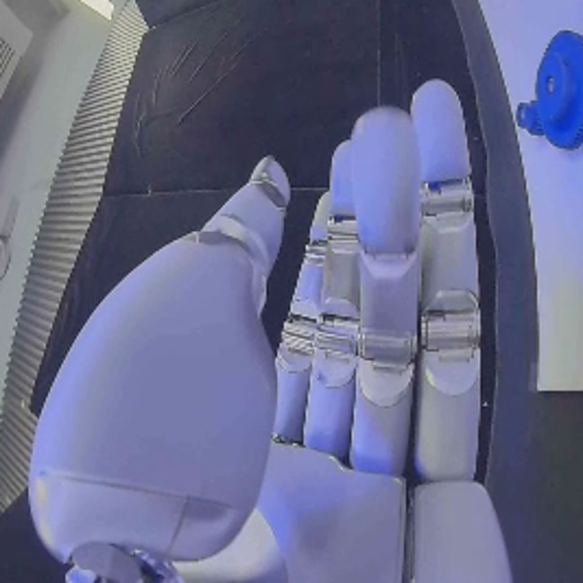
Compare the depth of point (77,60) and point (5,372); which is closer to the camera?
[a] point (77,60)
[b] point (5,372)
b

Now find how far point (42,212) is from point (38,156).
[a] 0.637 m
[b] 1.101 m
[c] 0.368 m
c

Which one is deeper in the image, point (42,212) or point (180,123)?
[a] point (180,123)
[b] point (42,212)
b

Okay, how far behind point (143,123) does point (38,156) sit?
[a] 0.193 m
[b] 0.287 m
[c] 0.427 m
b

